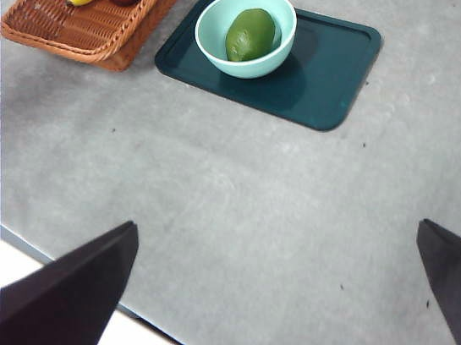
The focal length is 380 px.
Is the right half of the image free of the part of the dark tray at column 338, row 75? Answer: no
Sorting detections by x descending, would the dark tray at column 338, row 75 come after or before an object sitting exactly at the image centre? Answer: before
